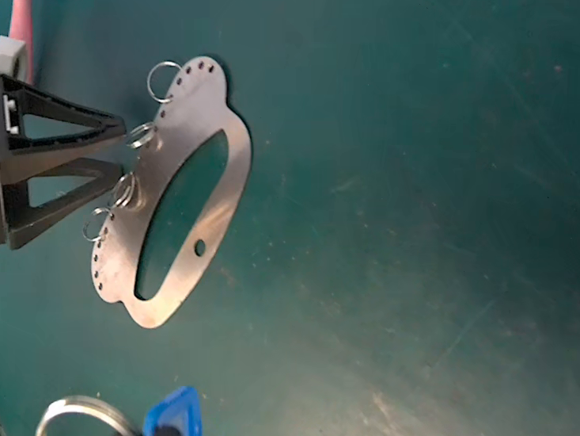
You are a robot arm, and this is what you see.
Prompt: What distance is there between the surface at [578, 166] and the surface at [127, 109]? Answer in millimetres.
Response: It's about 242 mm.

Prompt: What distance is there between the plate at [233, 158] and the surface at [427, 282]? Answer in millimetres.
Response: It's about 105 mm.

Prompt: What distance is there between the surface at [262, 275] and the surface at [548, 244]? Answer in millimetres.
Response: It's about 107 mm.

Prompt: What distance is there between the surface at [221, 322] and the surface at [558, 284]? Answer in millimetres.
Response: It's about 133 mm.

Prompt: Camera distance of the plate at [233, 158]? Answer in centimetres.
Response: Roughly 26.4 cm.

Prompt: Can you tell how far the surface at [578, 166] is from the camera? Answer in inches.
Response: Maybe 7.1 in.

